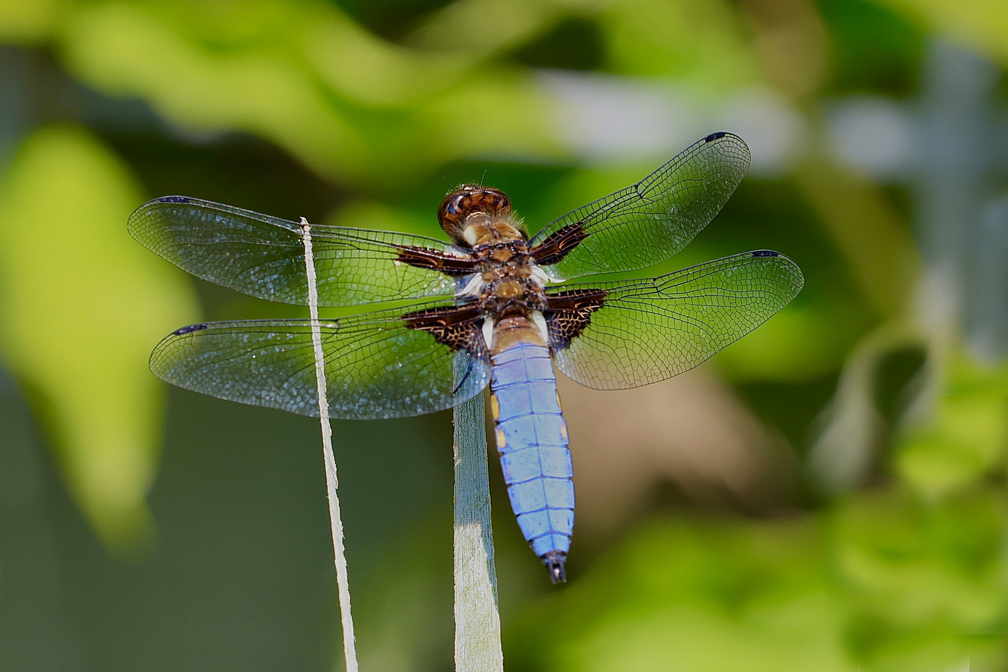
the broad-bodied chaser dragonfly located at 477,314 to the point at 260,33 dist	0.06 meters
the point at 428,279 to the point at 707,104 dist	0.06 meters
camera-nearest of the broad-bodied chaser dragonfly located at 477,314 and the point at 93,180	the broad-bodied chaser dragonfly located at 477,314
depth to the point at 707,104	0.16 meters
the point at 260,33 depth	0.14 meters
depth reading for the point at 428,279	0.12 meters
